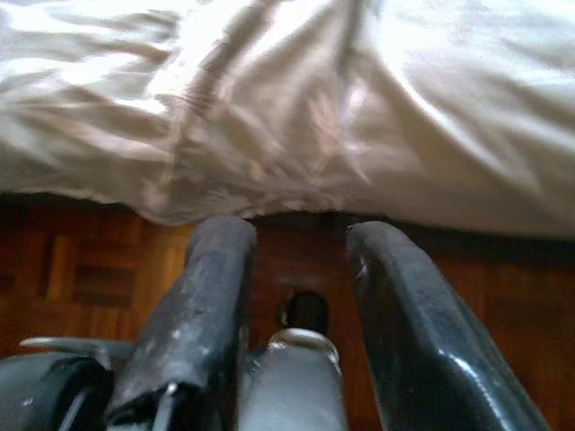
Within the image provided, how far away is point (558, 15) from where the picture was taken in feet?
0.76

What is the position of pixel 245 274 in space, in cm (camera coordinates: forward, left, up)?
(7.2, 0.8, -1.3)

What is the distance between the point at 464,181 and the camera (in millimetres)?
255

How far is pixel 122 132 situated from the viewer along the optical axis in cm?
27.6

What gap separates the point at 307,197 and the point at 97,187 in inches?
7.23

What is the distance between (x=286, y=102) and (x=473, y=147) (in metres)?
0.13

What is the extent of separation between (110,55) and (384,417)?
295 mm

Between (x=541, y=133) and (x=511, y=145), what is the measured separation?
0.02m

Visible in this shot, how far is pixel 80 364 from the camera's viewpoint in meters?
0.30

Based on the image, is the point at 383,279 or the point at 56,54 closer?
the point at 383,279

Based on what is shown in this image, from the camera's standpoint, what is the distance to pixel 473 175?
25.1cm

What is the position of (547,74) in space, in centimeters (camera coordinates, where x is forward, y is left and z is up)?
(22.9, -17.1, 8.9)

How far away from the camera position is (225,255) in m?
0.07

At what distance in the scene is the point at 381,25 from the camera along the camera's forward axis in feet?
0.81

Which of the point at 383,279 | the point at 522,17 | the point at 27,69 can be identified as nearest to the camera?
the point at 383,279

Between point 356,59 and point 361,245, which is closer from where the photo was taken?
point 361,245

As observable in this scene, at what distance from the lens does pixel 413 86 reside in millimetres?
241

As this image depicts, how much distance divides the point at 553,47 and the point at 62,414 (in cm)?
43.0

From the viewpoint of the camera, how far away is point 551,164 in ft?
0.79

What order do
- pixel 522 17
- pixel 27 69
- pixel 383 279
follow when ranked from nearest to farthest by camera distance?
1. pixel 383 279
2. pixel 522 17
3. pixel 27 69

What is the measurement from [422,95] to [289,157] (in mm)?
100

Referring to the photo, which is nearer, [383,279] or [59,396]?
[383,279]

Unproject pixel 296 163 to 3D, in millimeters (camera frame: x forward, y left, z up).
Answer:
(266, -9, 36)
